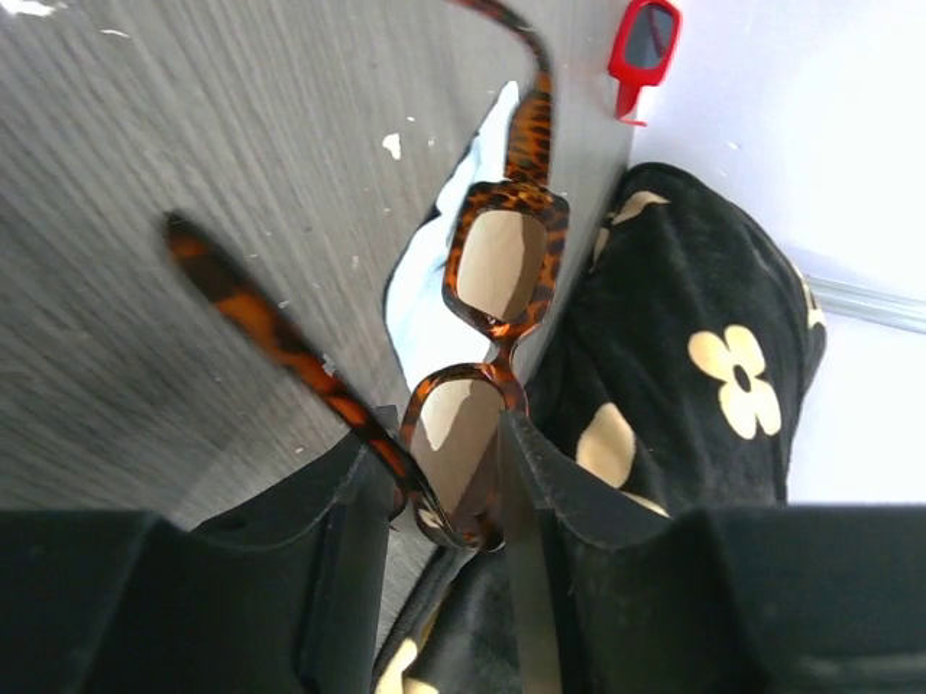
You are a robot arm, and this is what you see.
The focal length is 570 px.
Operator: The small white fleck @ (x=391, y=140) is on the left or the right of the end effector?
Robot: left
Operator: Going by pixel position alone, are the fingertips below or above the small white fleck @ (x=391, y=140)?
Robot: below
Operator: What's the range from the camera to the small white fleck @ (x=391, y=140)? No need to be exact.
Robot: 171 mm
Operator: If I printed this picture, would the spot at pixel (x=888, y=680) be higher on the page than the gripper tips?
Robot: no
